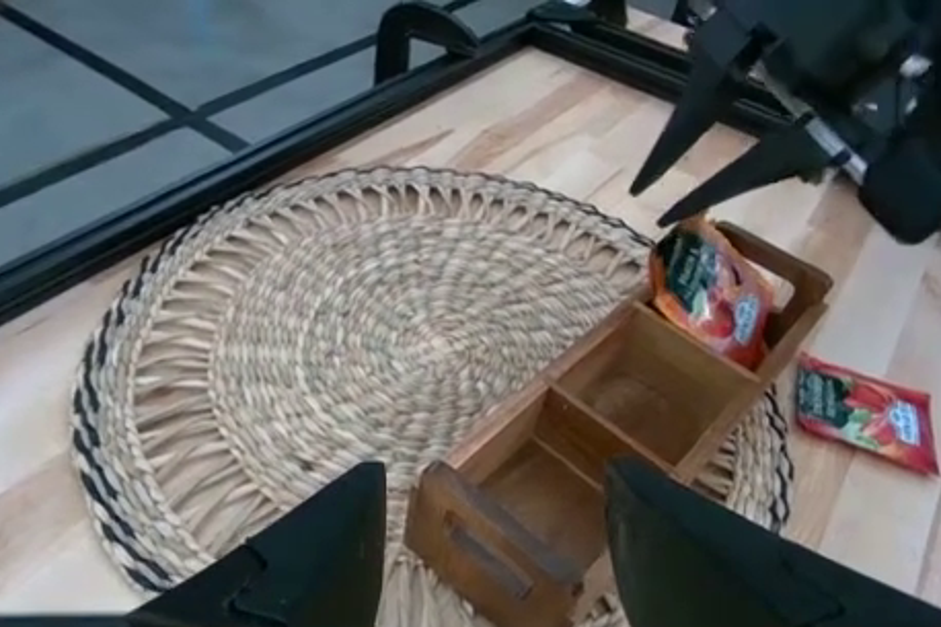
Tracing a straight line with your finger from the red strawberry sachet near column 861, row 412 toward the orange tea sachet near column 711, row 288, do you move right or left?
left
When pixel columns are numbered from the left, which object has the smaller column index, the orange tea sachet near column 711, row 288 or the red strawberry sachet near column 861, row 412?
the orange tea sachet
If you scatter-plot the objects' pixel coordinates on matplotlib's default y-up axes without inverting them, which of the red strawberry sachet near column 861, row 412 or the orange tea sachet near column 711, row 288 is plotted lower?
the orange tea sachet
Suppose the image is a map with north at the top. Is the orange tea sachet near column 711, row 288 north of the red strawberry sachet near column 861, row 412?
yes
